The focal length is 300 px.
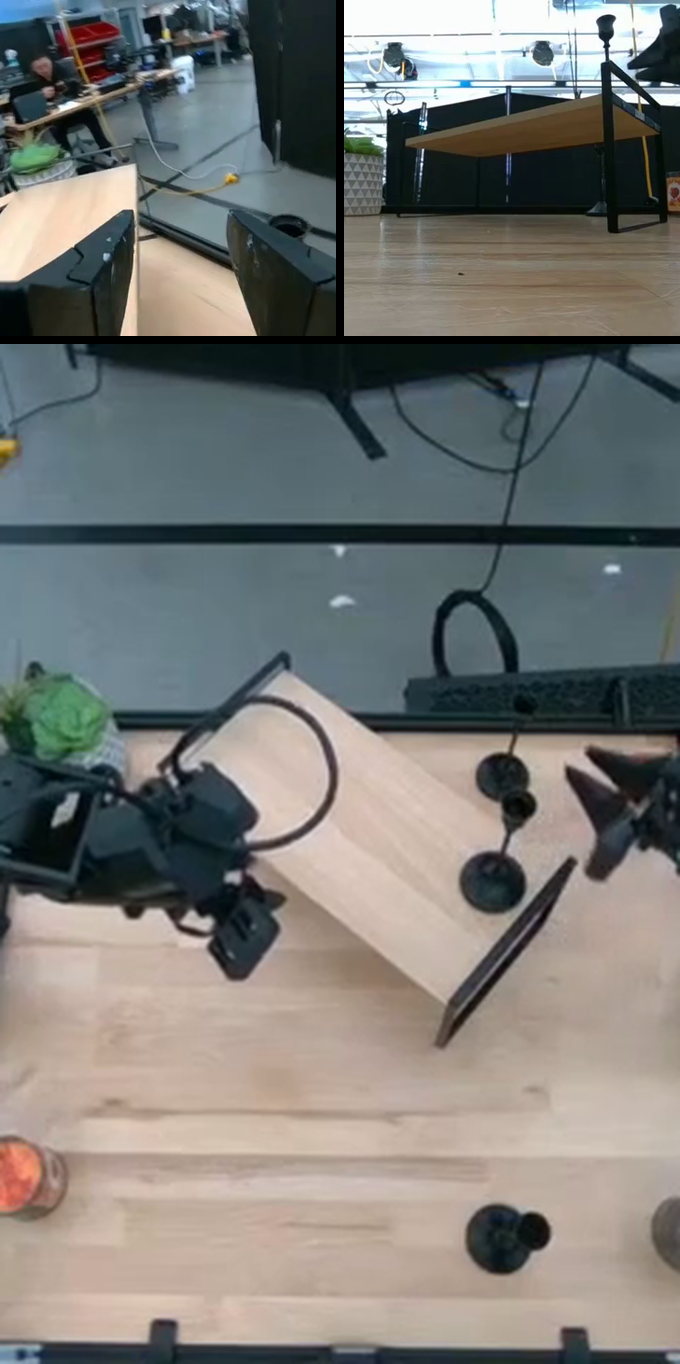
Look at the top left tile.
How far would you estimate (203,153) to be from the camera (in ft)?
9.878

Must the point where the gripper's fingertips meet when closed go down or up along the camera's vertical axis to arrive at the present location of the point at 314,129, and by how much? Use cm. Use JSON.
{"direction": "up", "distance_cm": 28.6}

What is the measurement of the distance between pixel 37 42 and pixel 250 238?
197.68 inches

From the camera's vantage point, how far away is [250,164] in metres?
2.603

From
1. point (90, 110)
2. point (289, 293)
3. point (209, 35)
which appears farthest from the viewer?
point (209, 35)

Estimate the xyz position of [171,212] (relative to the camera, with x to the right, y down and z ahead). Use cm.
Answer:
(2.5, 31.8, 217.1)

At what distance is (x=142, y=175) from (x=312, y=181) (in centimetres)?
142.8

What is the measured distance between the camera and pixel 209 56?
536.8cm

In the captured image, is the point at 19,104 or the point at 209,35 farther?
the point at 209,35

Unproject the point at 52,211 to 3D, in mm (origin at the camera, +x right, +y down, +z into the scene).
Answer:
(-153, 57, 389)

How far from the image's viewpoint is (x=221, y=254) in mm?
444

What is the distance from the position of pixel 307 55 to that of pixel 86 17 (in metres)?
3.575

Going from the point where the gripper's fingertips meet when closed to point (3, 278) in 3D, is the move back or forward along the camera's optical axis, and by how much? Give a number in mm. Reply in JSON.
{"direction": "forward", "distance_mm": 174}

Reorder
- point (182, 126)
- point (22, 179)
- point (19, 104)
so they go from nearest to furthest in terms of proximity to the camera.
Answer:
point (22, 179)
point (19, 104)
point (182, 126)

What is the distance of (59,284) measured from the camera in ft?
0.186

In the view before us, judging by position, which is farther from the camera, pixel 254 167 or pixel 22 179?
pixel 254 167

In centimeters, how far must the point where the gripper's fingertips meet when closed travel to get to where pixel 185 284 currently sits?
34.7

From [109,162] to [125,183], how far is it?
299.2cm

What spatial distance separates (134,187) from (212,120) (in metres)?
3.575

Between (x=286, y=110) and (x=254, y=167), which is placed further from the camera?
(x=254, y=167)

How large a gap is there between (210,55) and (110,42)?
1.903 metres

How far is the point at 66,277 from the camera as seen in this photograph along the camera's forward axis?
0.196ft

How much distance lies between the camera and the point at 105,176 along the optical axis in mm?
454

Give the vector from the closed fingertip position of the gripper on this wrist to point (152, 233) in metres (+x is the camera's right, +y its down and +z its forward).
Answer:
(-0.033, 0.100, 0.438)

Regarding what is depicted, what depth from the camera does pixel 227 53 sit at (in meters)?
5.465

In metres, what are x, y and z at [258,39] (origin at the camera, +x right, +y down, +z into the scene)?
(0.678, -0.963, 2.305)

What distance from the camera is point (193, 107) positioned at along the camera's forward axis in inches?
180.45
